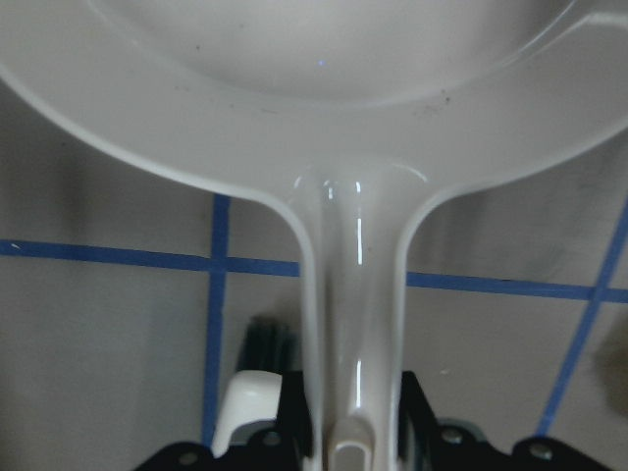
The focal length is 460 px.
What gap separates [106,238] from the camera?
10.29 inches

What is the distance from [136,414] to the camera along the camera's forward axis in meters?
0.310

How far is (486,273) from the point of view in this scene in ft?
0.927

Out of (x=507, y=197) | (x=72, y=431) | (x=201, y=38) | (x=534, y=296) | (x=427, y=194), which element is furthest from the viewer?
(x=72, y=431)

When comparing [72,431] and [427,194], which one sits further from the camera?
[72,431]

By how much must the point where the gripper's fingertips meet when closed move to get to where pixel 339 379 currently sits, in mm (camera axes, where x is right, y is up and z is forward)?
(-5, 12, -13)

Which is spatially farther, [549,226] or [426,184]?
[549,226]

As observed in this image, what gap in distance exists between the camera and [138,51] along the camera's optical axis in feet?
0.551

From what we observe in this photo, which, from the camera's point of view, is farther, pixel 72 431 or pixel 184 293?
pixel 72 431

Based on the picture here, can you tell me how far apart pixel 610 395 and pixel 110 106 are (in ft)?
1.201

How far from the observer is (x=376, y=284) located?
14.3cm

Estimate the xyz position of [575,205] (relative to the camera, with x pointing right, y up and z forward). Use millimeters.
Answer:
(153, 19, 268)

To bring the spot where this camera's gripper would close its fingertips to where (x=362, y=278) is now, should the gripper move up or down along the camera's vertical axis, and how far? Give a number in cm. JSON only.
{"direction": "up", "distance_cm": 4.5}

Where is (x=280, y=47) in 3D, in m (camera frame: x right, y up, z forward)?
(-0.014, 0.075, 0.180)

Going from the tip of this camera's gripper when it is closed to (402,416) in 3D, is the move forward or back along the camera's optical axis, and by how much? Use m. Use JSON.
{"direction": "back", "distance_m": 0.021}

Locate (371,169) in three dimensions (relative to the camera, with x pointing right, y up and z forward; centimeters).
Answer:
(1.9, 2.3, 15.3)

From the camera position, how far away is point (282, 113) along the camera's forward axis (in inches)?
6.95

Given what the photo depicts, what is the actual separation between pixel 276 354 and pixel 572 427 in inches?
9.03

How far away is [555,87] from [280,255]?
0.165 metres

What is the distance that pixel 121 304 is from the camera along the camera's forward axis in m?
0.278

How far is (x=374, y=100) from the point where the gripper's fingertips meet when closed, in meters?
0.115

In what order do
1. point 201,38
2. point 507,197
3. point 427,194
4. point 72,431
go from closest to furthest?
point 427,194 < point 201,38 < point 507,197 < point 72,431

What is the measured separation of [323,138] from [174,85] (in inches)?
2.30

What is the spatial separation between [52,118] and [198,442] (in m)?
0.264

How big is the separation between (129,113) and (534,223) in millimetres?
230

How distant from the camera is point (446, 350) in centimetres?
30.3

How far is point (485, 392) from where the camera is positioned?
1.045ft
